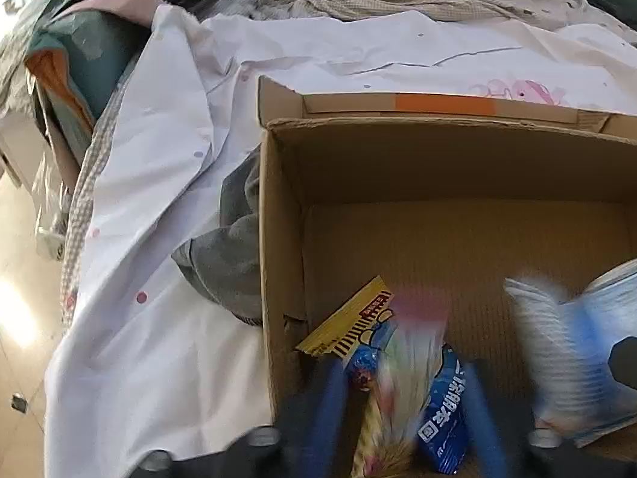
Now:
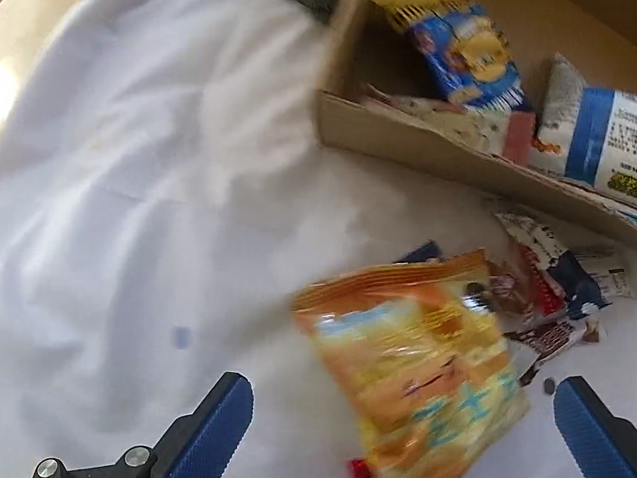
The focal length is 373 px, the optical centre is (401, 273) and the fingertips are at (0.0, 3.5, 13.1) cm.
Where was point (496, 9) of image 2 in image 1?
[419, 267]
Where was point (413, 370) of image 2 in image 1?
out of view
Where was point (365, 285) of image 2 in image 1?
out of view
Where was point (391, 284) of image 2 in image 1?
out of view
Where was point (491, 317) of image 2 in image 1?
out of view
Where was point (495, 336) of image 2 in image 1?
out of view
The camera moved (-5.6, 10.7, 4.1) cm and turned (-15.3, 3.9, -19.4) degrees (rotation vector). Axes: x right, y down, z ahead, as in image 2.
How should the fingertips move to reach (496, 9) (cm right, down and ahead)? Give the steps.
Same point in image 1: (419, 267)
Lens distortion: too large to triangulate
Depth: about 19.8 cm
Right of the camera: about 6.3 cm
Down from the camera: about -17.7 cm
From the fingertips = (right, down, depth) - fingertips = (6.3, -17.7, 19.8) - (0.0, 3.5, 13.1) = (6.3, -21.2, 6.7) cm
Between the fingers? no
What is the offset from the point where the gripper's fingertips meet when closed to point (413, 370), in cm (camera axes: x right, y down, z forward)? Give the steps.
Same point in image 1: out of view, so can't triangulate
Depth: about 13.2 cm
Right of the camera: about 0.4 cm
Down from the camera: about 3.6 cm
From the fingertips = (right, down, depth) - fingertips = (0.4, 3.6, 13.2) - (0.0, 3.5, 13.1) = (0.4, 0.1, 0.1) cm
Between the fingers? yes
